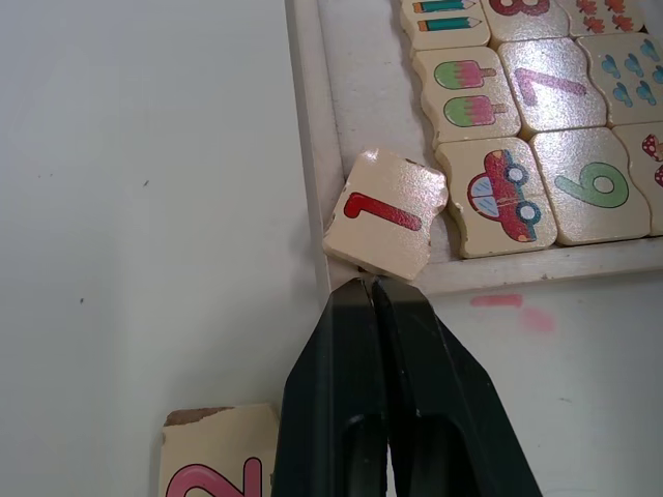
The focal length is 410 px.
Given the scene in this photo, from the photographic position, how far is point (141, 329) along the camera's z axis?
0.106 m

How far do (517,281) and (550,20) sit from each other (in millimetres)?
97

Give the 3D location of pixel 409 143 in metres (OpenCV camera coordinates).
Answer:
(0.024, -0.032, 0.125)

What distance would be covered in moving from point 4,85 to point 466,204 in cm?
15.0

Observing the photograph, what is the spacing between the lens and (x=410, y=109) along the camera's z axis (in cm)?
12.9

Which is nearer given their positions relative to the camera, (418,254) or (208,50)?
(418,254)

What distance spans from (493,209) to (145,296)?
100 millimetres

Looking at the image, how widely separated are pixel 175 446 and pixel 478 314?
8.3cm

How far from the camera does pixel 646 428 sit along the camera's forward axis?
0.102m

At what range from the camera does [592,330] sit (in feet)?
0.359

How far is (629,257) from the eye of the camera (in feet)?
0.377

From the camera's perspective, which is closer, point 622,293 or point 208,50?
point 622,293

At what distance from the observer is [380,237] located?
0.109 meters

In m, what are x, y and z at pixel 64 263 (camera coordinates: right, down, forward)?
(-0.074, 0.004, 0.111)

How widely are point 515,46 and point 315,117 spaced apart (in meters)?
0.073

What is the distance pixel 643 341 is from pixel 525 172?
5.6 centimetres

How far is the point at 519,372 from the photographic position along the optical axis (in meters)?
0.106

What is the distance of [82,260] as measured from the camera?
0.366 feet

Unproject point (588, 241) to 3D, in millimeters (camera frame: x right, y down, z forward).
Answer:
(73, -2, 115)

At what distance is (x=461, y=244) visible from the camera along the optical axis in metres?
0.115
